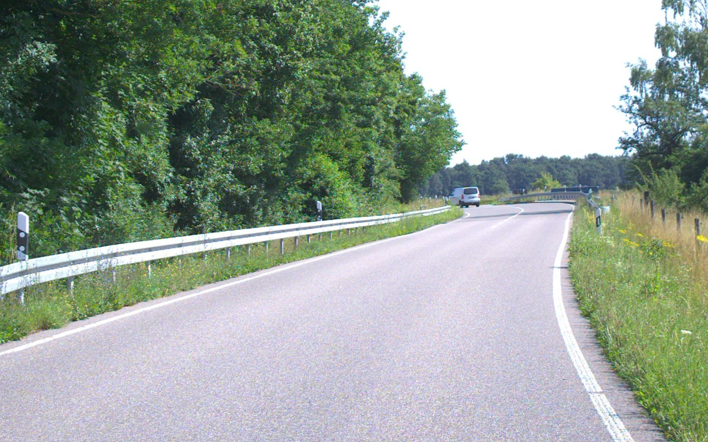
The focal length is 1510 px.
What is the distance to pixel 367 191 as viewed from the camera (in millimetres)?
63286

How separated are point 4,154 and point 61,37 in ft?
13.4

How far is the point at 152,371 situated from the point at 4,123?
401 inches

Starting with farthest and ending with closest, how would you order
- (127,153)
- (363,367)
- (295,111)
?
(295,111) > (127,153) > (363,367)

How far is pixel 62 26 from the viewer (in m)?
25.0

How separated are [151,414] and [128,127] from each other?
18395mm

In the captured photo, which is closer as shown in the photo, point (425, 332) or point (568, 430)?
point (568, 430)

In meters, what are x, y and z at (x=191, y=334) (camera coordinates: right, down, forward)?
(-1.70, 1.18, 15.75)

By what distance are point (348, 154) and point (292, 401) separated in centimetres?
5189

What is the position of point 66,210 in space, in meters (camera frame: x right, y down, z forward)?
(-4.49, -0.16, 23.44)

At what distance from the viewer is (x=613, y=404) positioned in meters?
10.9

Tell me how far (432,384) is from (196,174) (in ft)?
75.0

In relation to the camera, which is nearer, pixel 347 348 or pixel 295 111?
pixel 347 348

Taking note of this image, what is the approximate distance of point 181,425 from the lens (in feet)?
31.9

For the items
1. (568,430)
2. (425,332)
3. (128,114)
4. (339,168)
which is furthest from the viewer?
(339,168)

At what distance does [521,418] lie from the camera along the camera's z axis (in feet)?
33.4

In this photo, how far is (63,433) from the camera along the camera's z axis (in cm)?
935

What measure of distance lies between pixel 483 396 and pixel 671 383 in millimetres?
1430

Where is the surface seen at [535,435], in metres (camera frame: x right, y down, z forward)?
(1.15, 1.35, 9.54)

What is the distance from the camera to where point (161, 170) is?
105 feet

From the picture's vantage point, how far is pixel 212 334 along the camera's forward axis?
15788 millimetres

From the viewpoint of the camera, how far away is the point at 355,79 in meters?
47.5
